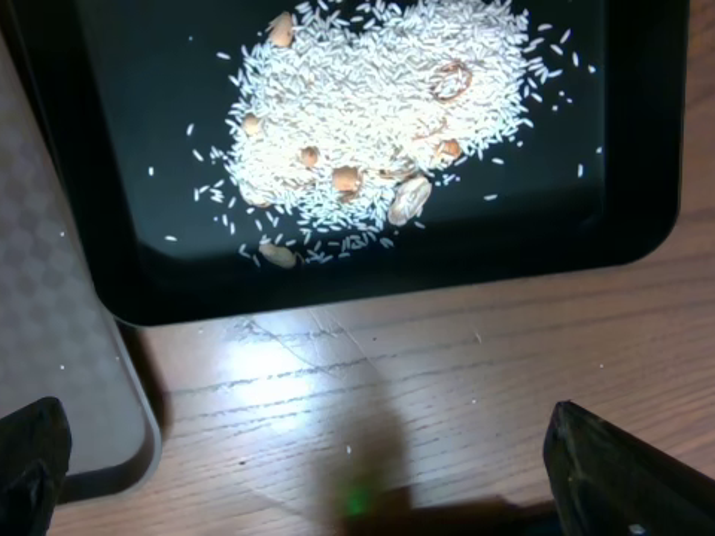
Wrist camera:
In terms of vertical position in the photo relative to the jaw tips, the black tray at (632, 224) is further up.
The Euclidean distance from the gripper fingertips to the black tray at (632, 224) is 0.22 metres.
